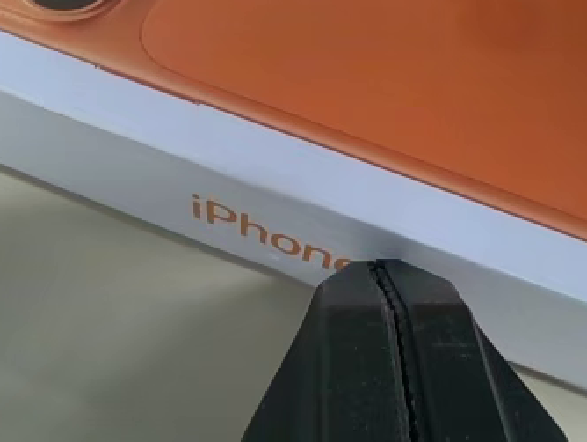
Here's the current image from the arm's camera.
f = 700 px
(1) What's the distance to point (162,148) from the camera position? Give it in metres. No need to be exact.
Solution: 0.09 m
(2) How far away does point (442,421) sit from the point where this was shot? Give it in metres. No need to be exact.
Solution: 0.06 m
(3) hey which is further back, point (71,92) or point (345,404)
Solution: point (71,92)
(4) Distance of point (181,196) from camera < 0.2 m?
Solution: yes
(5) Work out how far point (405,74) is from the camera's viewpoint. Give it in metres. No need to be exact.
Solution: 0.10 m
(6) Where along the depth axis is point (246,222), counting from the camera? Give it in metres. No need to be exact.
Solution: 0.10 m
(7) how far between point (181,196) and point (345,404)
Give it in metres. No need to be exact.
Solution: 0.05 m
